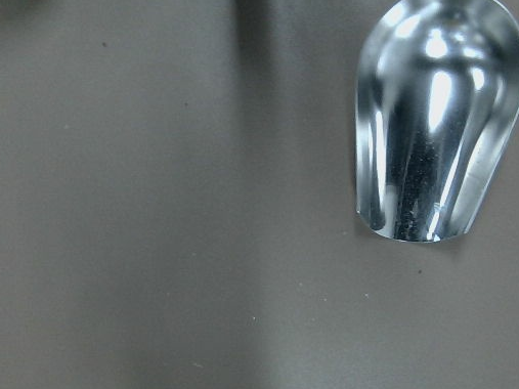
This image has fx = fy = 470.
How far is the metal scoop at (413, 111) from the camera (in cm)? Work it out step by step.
Actual size ≈ 9.4 cm
Opposite edges: (356, 111), (518, 111)
Size in pixels = 518 - 356 = 162 px
Distance = focal length · actual size / size in pixels = 470 · 9.4 / 162 = 27.3 cm
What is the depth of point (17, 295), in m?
0.305
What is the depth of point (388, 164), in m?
0.288
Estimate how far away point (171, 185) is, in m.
0.307
